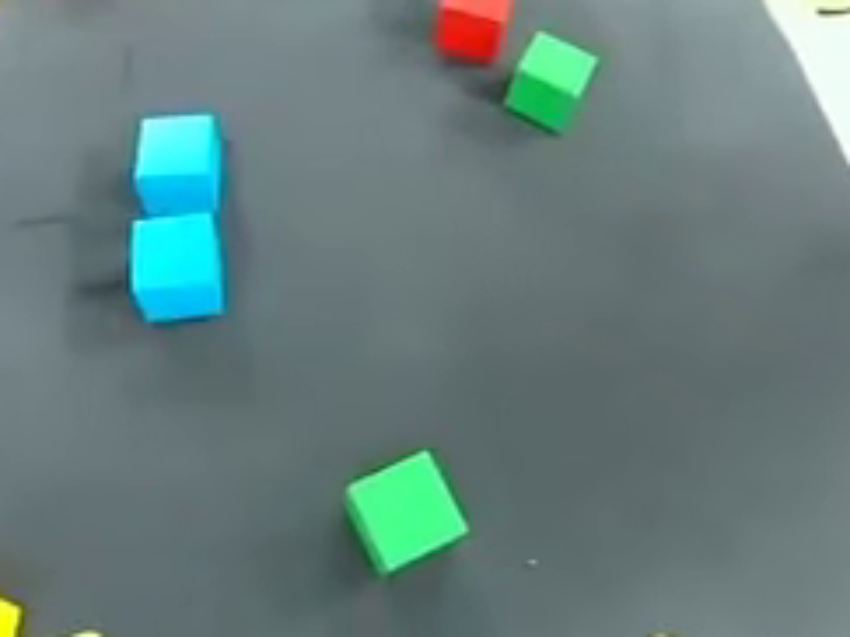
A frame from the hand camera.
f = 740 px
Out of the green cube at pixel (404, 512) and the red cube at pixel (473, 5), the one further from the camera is the red cube.
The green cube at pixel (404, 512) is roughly 3.1 cm across.
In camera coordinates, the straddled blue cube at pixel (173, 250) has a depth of 25.7 cm.
